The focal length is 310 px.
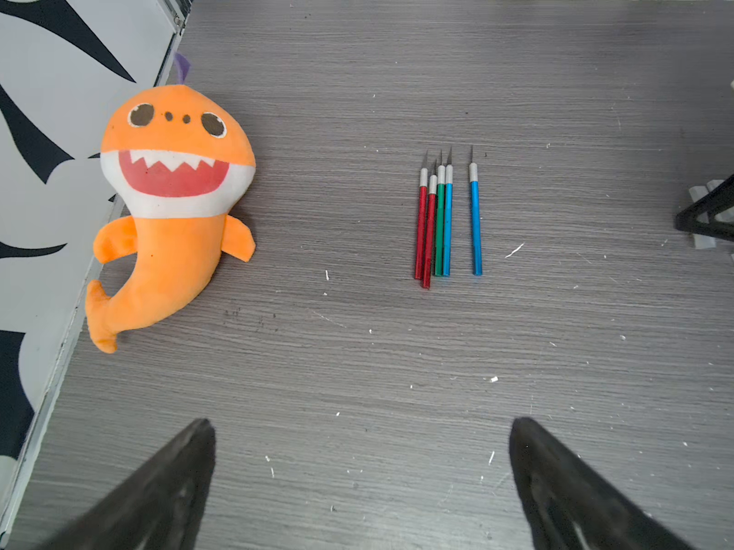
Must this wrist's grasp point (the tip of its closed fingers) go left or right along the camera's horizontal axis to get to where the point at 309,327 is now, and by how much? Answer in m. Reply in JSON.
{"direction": "left", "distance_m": 0.052}

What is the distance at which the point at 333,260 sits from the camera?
0.31m

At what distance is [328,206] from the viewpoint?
32.9cm

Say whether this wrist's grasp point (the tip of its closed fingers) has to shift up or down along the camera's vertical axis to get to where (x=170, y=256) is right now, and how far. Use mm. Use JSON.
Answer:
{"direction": "up", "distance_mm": 63}

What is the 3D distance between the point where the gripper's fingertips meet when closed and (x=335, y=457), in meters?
0.19

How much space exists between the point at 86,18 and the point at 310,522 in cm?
56.9

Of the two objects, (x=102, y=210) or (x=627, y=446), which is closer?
(x=627, y=446)

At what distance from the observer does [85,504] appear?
0.26m

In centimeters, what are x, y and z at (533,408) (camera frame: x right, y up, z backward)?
(14.0, -10.5, -26.8)

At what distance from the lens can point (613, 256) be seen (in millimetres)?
302

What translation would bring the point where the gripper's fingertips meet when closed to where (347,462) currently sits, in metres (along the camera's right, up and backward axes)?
(-0.014, -0.099, -0.165)

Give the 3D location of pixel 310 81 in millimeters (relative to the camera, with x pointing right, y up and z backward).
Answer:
(-72, 230, -381)

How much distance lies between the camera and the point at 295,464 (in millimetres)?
263

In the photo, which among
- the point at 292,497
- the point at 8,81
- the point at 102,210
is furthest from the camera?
the point at 102,210

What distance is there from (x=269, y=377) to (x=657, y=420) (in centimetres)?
32.7

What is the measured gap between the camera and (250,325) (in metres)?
0.30

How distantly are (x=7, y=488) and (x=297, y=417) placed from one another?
279 millimetres

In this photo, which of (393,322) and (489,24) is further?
(489,24)

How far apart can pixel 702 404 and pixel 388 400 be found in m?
0.26

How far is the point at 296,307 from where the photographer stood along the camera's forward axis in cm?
30.0

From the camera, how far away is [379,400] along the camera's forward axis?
274 mm

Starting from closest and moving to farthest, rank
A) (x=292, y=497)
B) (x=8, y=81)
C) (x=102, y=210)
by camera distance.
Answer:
(x=292, y=497), (x=8, y=81), (x=102, y=210)

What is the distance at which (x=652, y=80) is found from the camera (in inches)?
14.11

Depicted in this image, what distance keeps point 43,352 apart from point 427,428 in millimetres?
418

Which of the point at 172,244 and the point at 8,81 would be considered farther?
the point at 8,81

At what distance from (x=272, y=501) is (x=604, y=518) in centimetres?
26.2

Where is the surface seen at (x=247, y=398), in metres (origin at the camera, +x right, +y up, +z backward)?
(-0.108, -0.104, -0.278)
